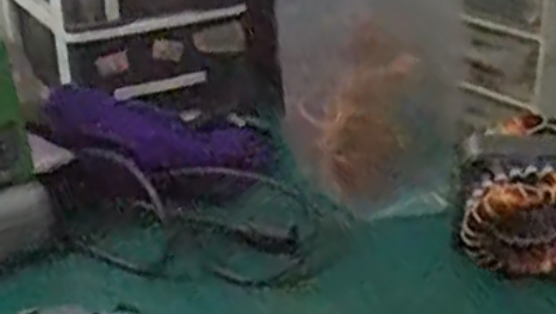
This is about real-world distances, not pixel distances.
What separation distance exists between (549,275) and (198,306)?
8.78 inches

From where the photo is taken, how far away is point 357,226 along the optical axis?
63.8 centimetres

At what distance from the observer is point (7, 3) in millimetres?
904

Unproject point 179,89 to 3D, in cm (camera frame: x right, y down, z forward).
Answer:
(-8.7, -6.1, 79.5)

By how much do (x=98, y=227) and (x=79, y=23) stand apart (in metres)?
0.21

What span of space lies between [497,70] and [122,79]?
0.32m

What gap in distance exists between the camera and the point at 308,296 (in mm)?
566

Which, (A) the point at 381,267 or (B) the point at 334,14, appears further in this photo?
(B) the point at 334,14

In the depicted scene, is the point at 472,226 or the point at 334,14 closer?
the point at 472,226

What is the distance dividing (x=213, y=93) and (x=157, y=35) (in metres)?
0.07

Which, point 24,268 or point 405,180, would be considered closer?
point 24,268

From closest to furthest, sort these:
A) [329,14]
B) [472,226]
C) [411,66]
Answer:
1. [472,226]
2. [411,66]
3. [329,14]

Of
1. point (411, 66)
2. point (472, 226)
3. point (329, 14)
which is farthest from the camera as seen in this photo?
point (329, 14)

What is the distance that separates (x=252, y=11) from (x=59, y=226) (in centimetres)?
30.3

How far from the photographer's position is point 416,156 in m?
0.73

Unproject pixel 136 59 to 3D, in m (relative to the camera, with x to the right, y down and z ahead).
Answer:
(-0.123, -0.085, 0.777)

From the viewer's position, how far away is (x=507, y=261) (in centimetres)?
57.1

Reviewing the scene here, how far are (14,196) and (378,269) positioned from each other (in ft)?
0.81

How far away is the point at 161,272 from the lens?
1.927 ft

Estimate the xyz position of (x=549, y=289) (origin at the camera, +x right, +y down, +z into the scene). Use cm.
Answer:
(16.8, 8.2, 56.1)

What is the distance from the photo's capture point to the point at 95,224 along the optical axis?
0.60m

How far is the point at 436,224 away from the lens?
624 millimetres

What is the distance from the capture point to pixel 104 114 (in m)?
0.74
